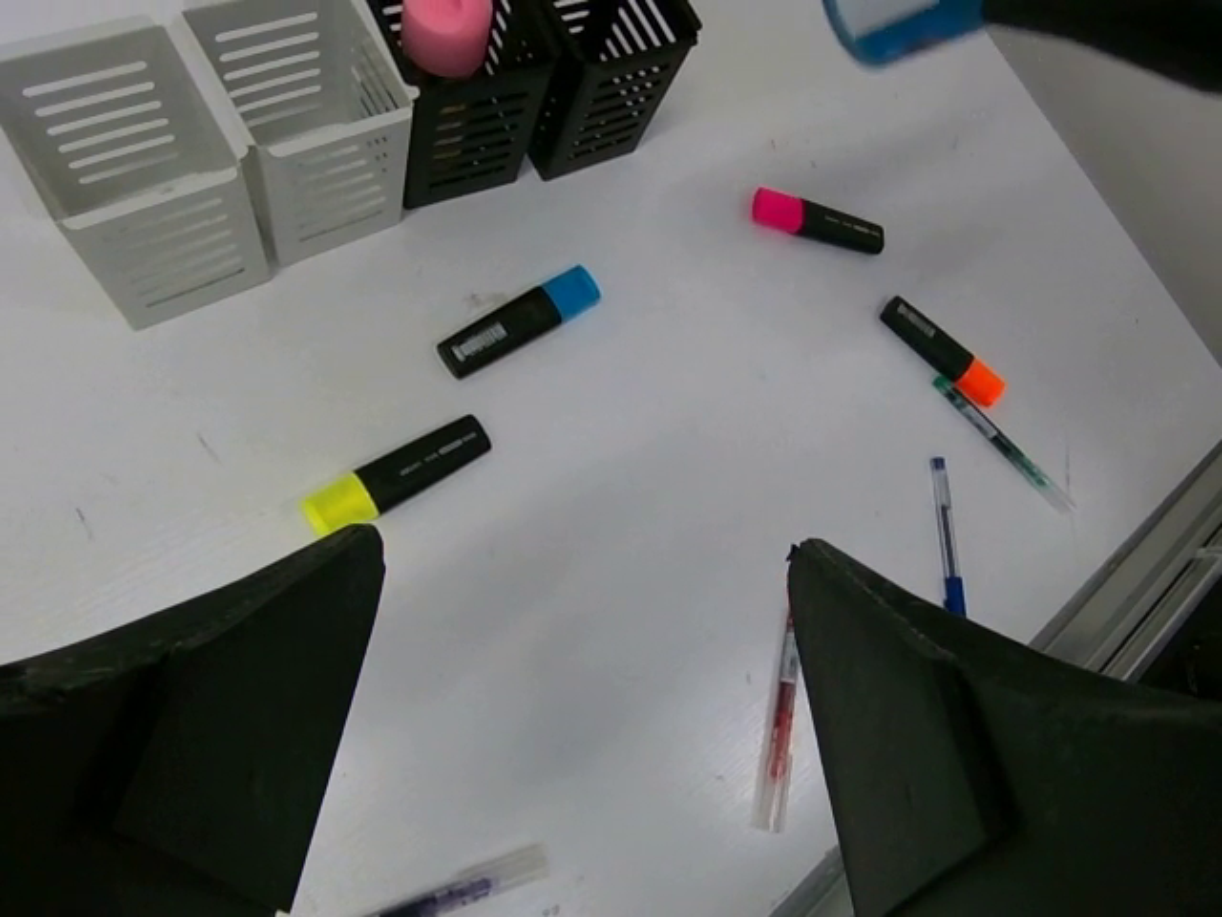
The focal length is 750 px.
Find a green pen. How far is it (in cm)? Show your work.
Location: (986, 428)
Endpoints: (936, 379), (1071, 511)
Size in pixels = √((1071 - 936)² + (511 - 379)²) = 189 px
Real size ≈ 14.7 cm
Depth = focal length × real size / size in pixels = 750 × 14.7 / 189 = 58.3 cm
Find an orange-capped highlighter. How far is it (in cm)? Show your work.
Location: (902, 316)
Endpoints: (886, 305), (997, 398)
Size in pixels = √((997 - 886)² + (398 - 305)²) = 145 px
Real size ≈ 10.7 cm
Depth = focal length × real size / size in pixels = 750 × 10.7 / 145 = 55.3 cm
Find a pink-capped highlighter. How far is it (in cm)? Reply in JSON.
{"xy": [791, 214], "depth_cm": 52.6}
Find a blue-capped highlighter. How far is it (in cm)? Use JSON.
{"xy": [541, 310], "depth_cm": 44.7}
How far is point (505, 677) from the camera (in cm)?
40.3
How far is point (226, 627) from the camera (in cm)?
9.3
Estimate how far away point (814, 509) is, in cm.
49.0
